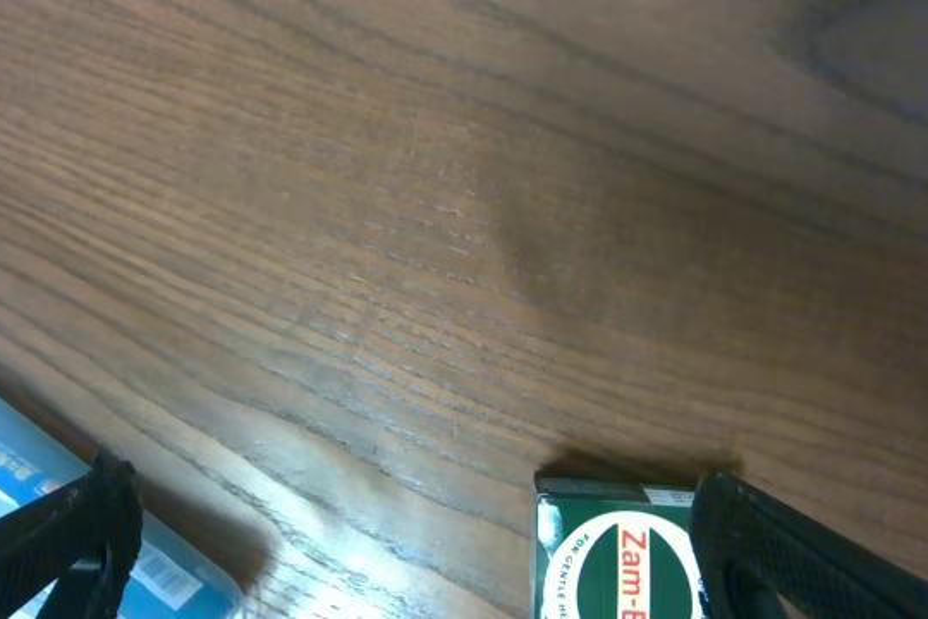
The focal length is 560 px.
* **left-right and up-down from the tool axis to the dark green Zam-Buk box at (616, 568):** right by 0.07 meters / down by 0.08 meters
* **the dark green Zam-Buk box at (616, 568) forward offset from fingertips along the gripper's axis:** 0.06 meters
